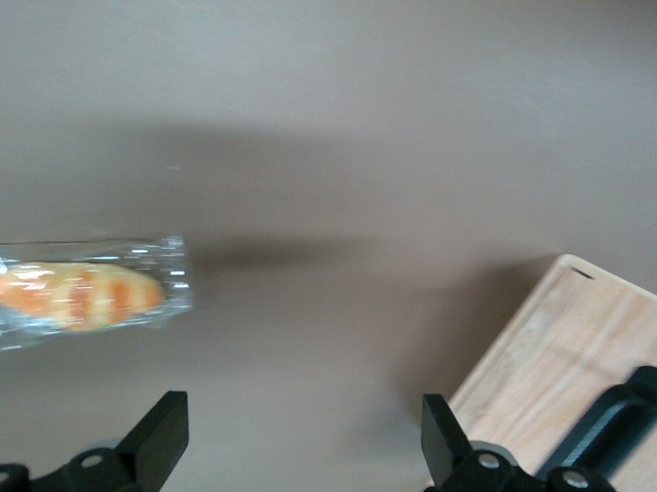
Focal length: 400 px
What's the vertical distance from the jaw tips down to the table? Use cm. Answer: 26.8 cm
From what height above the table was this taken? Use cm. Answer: 39.4 cm
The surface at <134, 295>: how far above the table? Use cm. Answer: 1.8 cm
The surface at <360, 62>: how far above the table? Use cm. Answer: 0.0 cm
